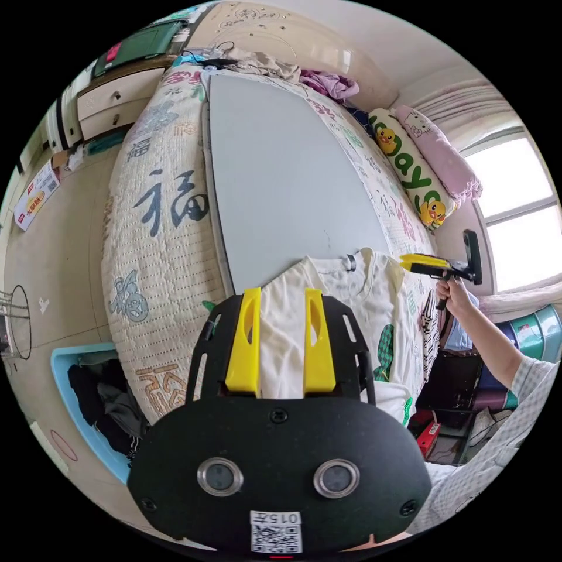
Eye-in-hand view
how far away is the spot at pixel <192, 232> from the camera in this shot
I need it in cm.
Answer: 19.6 cm
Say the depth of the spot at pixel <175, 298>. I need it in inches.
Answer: 7.0 in
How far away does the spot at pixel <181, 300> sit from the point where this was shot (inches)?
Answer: 7.1 in
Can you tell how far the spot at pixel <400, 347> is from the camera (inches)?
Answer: 13.5 in
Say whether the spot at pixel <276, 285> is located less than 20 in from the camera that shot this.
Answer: yes
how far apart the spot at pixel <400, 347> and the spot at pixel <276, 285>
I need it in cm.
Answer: 37.3 cm
